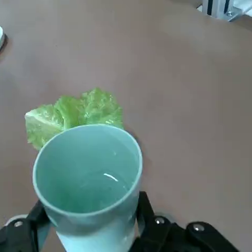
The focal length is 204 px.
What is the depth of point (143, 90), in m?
0.358
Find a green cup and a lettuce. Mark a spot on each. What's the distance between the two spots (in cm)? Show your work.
Green cup: pixel (88, 181), depth ≈ 17.5 cm
Lettuce: pixel (72, 116), depth ≈ 29.5 cm
Gap in the image plane ≈ 7.1 cm
Depth gap = 29.5 − 17.5 = 12.0 cm
Straight-line distance = √(gap in the image plane² + depth gap²) = √(7.1² + 12.0²) = 13.9 cm
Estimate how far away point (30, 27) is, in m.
0.594
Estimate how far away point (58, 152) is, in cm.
14.6
